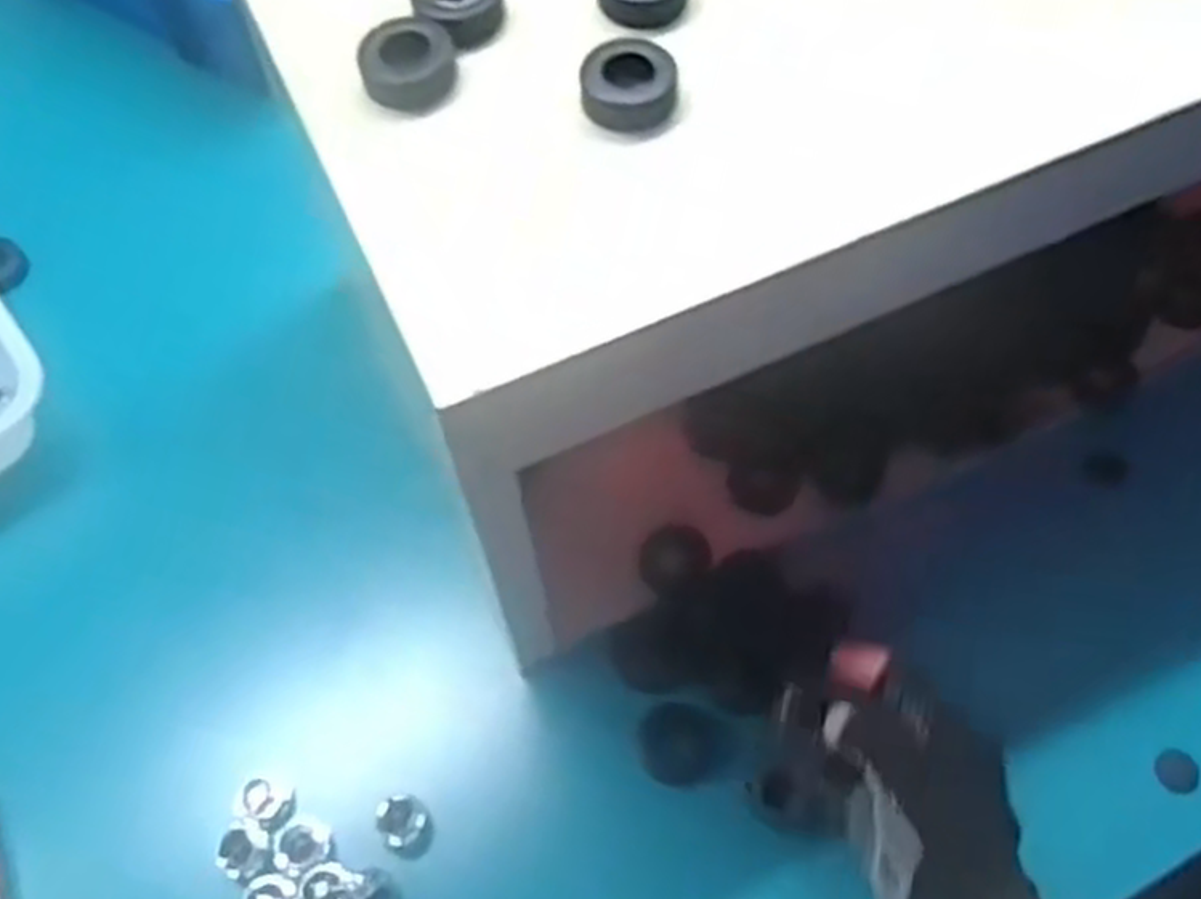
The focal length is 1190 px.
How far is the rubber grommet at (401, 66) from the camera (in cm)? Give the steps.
Edge pixels: (358, 67), (457, 67)
Actual size ≈ 3.9 cm
Size in pixels = 457 − 358 = 99 px
Depth = focal length × actual size / size in pixels = 1190 × 3.9 / 99 = 46.9 cm
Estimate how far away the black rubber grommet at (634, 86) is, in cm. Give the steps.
Edge pixels: (628, 36), (628, 135)
Actual size ≈ 3.8 cm
Size in pixels = 135 − 36 = 99 px
Depth = focal length × actual size / size in pixels = 1190 × 3.8 / 99 = 45.7 cm
